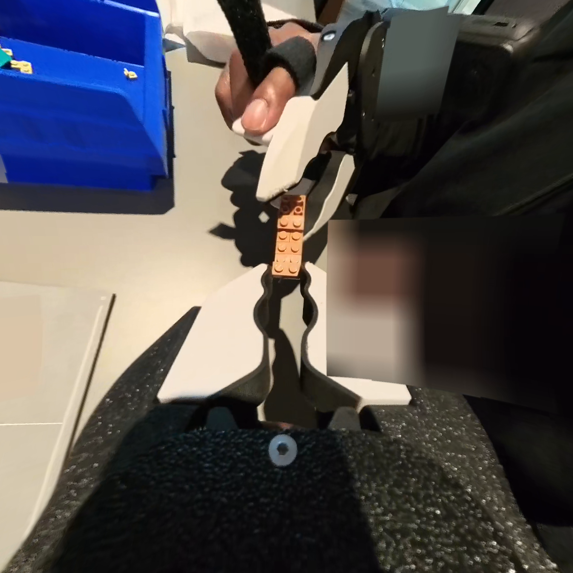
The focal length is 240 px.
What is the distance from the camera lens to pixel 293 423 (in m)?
0.206

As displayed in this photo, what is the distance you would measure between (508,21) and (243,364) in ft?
0.725

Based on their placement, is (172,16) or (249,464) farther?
(172,16)

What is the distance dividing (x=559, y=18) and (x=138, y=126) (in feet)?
1.393

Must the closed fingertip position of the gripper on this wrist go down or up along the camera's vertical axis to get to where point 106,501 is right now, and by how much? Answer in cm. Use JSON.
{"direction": "down", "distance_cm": 4.8}

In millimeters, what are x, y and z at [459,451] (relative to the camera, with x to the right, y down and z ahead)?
(38, 36, 52)

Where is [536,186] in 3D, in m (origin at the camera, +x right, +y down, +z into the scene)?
(0.206, -0.082, 0.199)

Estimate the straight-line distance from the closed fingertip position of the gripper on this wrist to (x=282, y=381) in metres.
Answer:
0.121

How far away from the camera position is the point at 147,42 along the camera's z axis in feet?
0.790

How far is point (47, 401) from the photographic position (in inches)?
6.41

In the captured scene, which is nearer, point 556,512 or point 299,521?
point 299,521

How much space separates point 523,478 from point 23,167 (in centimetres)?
48.3

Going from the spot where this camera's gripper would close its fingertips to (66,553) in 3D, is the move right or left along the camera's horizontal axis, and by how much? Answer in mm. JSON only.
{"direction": "left", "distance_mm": 33}

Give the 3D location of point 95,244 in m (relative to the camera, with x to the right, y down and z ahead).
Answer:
(-0.166, -0.036, 0.209)

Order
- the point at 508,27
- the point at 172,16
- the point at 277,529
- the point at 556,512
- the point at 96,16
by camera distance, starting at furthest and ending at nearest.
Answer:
the point at 172,16 → the point at 96,16 → the point at 556,512 → the point at 508,27 → the point at 277,529

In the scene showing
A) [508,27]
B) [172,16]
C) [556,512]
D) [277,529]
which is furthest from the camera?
[172,16]

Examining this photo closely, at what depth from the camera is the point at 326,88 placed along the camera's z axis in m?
0.126

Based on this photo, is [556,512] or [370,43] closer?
[370,43]

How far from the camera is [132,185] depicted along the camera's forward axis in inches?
9.02

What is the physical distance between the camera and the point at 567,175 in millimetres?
184

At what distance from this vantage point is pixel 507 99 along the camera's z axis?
14.6 centimetres

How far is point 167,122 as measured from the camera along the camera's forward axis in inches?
9.12

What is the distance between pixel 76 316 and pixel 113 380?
57 mm

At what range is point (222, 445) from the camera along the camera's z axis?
0.049m

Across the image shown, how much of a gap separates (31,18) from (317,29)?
0.973ft

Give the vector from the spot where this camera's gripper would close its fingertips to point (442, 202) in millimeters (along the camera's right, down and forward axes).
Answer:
(172, -81, 120)

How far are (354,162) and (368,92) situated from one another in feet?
0.149
